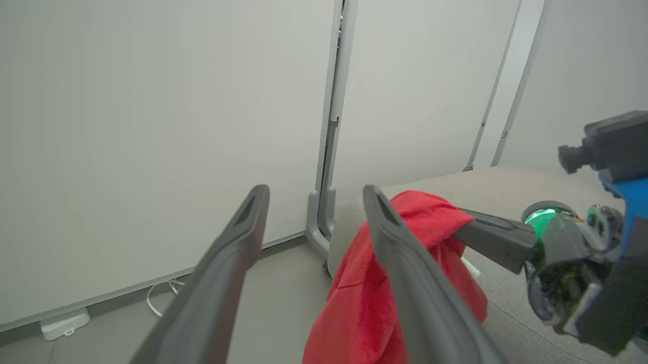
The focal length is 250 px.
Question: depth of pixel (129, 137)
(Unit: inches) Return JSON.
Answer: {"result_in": 19.9}

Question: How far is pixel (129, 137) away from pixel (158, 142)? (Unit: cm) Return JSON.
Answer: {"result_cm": 5.3}

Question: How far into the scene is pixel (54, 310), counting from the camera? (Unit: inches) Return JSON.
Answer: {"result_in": 20.7}

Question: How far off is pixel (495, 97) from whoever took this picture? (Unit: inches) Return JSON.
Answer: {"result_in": 52.0}

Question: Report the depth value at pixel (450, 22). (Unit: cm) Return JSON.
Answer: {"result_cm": 93.6}

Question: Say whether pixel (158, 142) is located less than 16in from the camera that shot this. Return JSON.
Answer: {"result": false}

